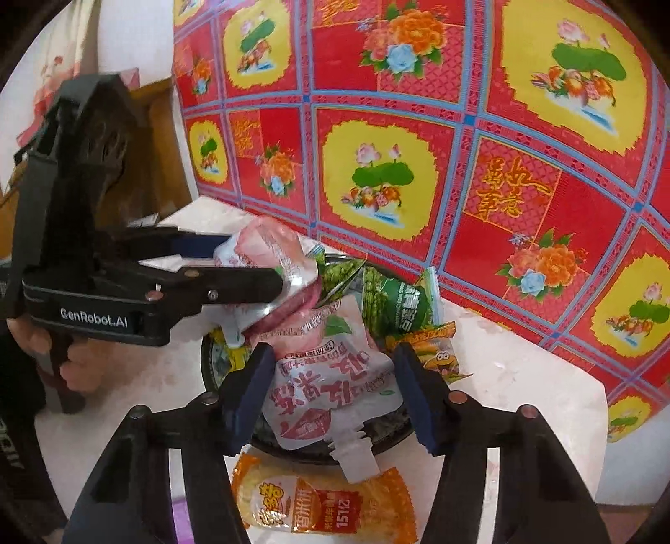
Say the depth of the dark round bowl @ 390,440. Use centimetres. Reply in plain English.
=> Along the camera's viewing axis, the dark round bowl @ 390,440 is 12.1 centimetres out.
Say the depth of point 342,60. Use centimetres. Reply in plain English.
=> Along the camera's viewing axis, point 342,60 is 15.4 centimetres out.
Say the depth of point 541,256. Use centimetres. Reply in plain English.
=> Along the camera's viewing axis, point 541,256 is 15.5 centimetres out.
Say the depth of point 242,419. Use centimetres. Reply in plain English.
=> Along the camera's viewing axis, point 242,419 is 7.0 centimetres out.
Say the depth of point 169,364. Use centimetres. Reply in plain English.
=> Along the camera's viewing axis, point 169,364 is 16.9 centimetres out.
